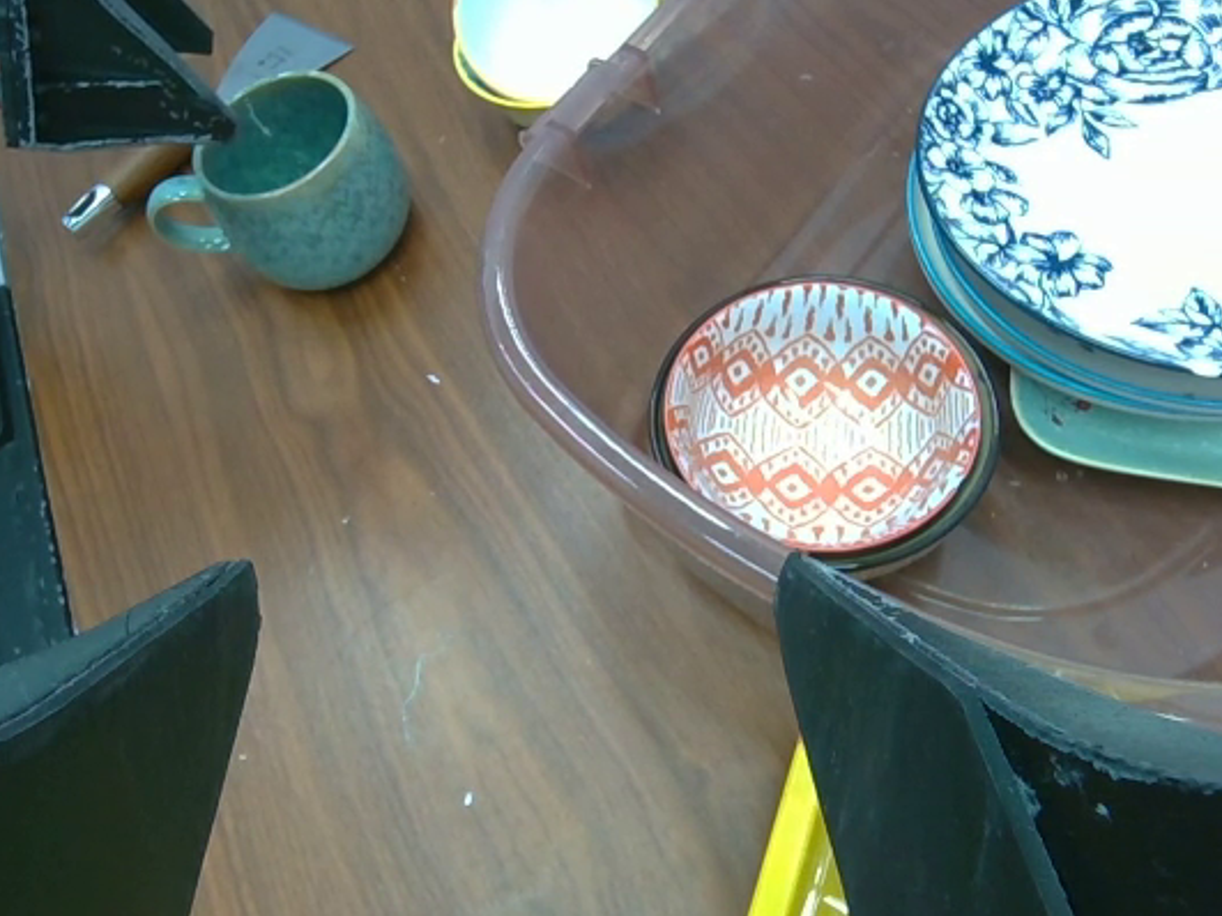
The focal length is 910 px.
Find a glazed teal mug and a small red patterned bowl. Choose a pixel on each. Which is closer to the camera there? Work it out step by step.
Glazed teal mug: at (307, 196), depth ≈ 45.3 cm
Small red patterned bowl: at (822, 410), depth ≈ 39.3 cm
Comparison: 39.3 < 45.3
Closer: small red patterned bowl
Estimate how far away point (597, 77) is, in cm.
32.4
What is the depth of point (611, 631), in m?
0.401
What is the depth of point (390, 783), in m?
0.395
